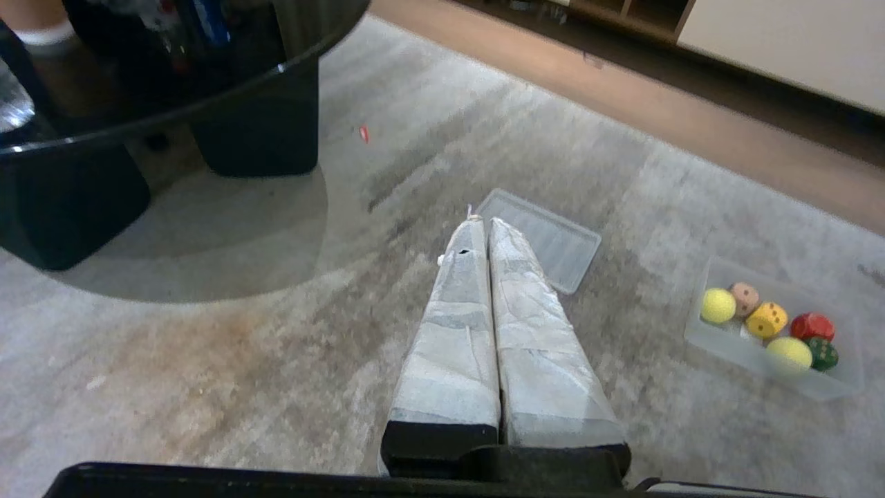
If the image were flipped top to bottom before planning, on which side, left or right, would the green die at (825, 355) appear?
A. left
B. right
B
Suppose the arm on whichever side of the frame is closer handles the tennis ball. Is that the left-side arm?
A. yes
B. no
B
